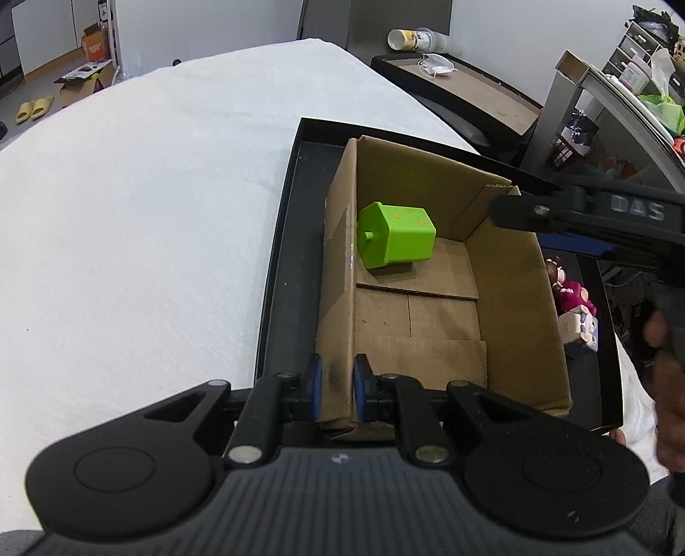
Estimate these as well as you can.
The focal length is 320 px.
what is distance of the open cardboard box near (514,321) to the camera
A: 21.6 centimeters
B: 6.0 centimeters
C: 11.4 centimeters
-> A
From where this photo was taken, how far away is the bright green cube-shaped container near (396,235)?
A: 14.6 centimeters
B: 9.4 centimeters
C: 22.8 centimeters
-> C
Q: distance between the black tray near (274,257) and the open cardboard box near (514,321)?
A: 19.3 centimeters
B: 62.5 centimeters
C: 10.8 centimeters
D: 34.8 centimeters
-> A
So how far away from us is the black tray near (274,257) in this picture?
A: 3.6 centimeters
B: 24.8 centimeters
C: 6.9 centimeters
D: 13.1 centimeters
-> B
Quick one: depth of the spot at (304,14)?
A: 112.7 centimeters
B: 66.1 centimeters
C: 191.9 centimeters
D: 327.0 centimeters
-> A
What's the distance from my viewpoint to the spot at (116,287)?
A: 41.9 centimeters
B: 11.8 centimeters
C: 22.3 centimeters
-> C
